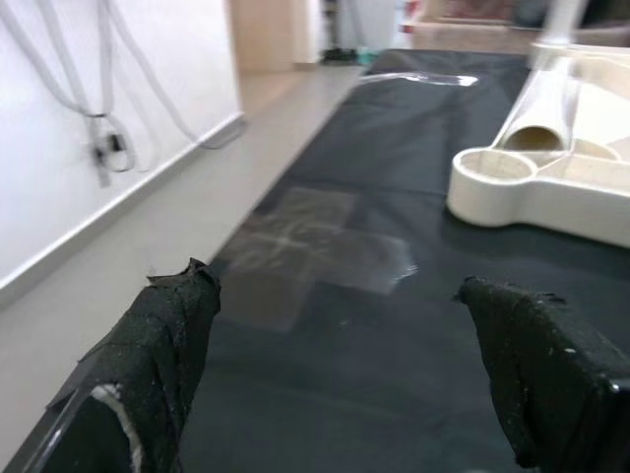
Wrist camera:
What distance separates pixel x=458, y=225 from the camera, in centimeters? 28.7 centimetres
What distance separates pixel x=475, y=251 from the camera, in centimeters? 26.3 centimetres
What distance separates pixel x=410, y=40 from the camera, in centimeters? 107.0 centimetres
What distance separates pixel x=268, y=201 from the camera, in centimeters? 32.0 centimetres
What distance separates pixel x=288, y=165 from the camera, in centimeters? 37.1 centimetres
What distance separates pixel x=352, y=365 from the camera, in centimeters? 19.3 centimetres
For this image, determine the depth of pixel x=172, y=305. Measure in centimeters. 7.7 centimetres
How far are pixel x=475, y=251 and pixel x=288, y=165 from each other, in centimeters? 18.7 centimetres
